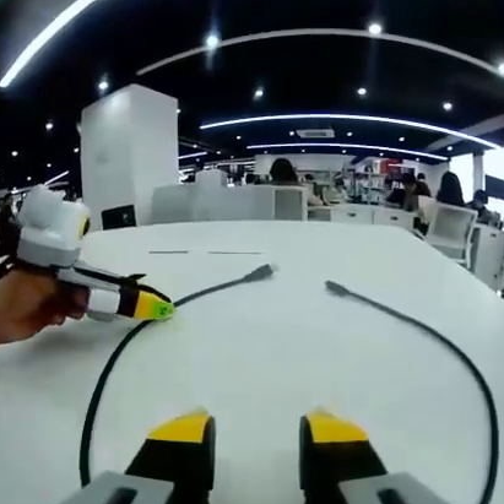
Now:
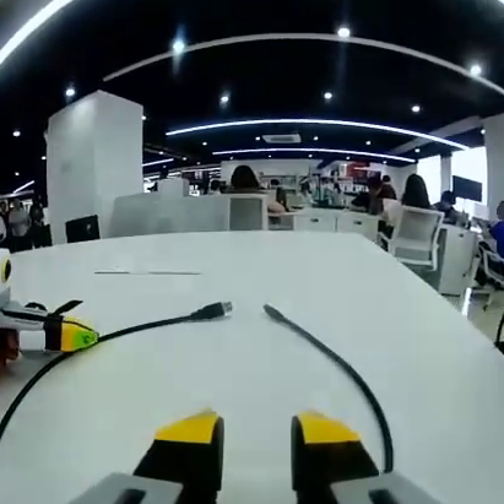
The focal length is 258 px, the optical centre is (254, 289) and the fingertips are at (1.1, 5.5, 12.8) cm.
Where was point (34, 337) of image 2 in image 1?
[107, 299]
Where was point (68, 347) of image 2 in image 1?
[143, 315]
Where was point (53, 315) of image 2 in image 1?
[128, 280]
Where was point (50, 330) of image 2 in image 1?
[125, 294]
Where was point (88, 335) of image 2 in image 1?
[166, 307]
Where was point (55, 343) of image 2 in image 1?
[129, 309]
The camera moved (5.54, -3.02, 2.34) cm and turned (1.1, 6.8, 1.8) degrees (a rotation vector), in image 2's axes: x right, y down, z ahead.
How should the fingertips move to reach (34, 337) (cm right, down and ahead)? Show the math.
Match in image 1: (107, 299)
Lens distortion: too large to triangulate
Depth by eye: about 19.2 cm
Right of the camera: about -22.8 cm
Down from the camera: about 5.1 cm
Offset = (right, down, depth) - fingertips = (-22.8, 5.1, 19.2) - (1.1, 5.5, 12.8) = (-23.9, -0.4, 6.4) cm
Between the fingers? no
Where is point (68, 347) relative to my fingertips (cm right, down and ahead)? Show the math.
Match in image 1: (143, 315)
Lens distortion: too large to triangulate
Depth by eye: about 21.7 cm
Right of the camera: about -19.9 cm
Down from the camera: about 6.2 cm
Offset = (right, down, depth) - fingertips = (-19.9, 6.2, 21.7) - (1.1, 5.5, 12.8) = (-21.0, 0.7, 8.9) cm
Between the fingers? no
